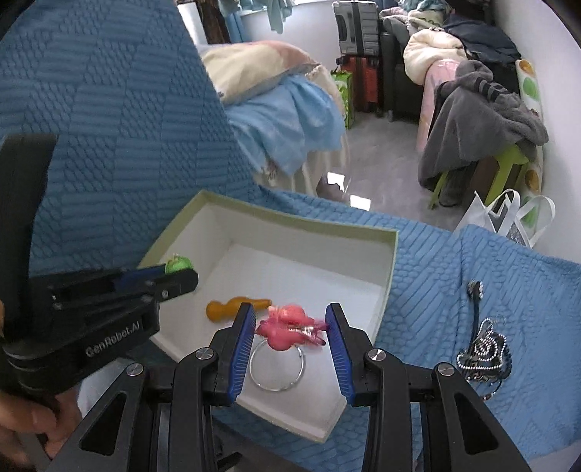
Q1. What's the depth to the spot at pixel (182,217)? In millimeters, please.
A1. 270 mm

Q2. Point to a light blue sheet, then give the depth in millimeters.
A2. (285,126), 462 mm

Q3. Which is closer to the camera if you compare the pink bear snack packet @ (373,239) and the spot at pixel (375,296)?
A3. I can't find the pink bear snack packet in this picture.

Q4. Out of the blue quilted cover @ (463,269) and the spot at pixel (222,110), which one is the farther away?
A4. the spot at pixel (222,110)

